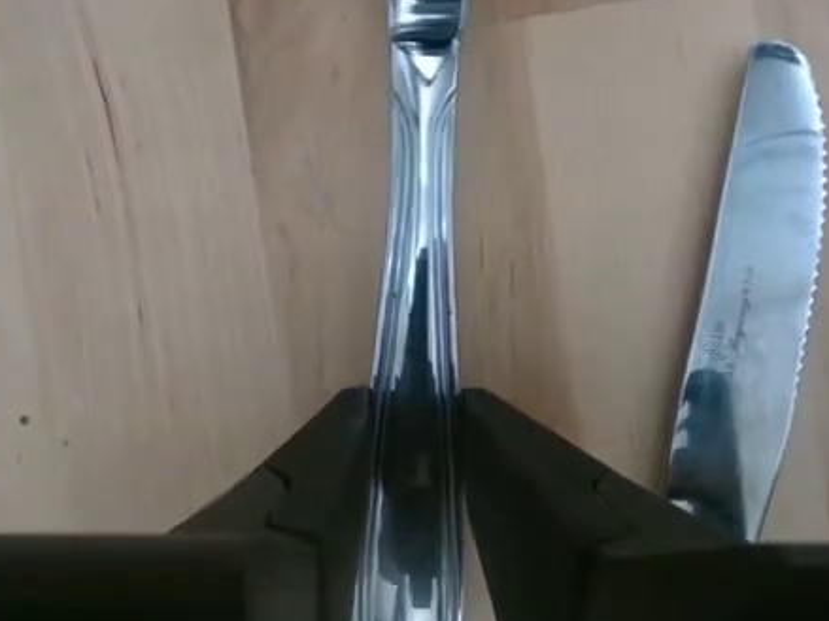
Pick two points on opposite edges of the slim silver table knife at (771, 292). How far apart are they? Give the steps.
Physical size ≈ 1.5 cm
Edges: (706, 279), (810, 300)
Size in the image = √((810 − 706)² + (300 − 279)²) = 106 px
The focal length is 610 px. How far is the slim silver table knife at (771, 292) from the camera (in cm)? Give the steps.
Distance = focal length × physical size ÷ size in the image = 610 × 1.5 ÷ 106 = 8.6 cm
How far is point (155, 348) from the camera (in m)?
0.093
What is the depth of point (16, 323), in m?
0.094
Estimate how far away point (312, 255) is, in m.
0.091
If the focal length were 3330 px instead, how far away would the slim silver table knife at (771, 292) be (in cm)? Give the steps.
Distance = focal length × physical size ÷ size in the image = 3330 × 1.5 ÷ 106 = 47.1 cm
